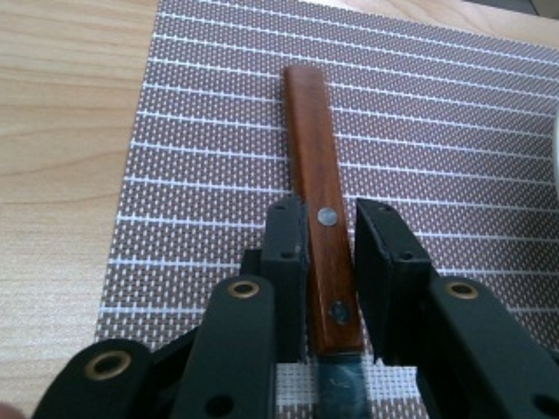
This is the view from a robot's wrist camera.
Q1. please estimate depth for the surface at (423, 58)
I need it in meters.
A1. Roughly 0.172 meters

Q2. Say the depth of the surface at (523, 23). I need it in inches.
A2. Roughly 8.0 inches

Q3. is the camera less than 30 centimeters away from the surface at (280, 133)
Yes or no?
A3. Yes

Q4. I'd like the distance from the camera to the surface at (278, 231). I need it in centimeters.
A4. Roughly 8.0 centimeters

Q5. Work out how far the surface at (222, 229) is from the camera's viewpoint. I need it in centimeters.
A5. Roughly 11.5 centimeters

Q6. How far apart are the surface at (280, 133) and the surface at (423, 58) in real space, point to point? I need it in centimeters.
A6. Roughly 8.7 centimeters

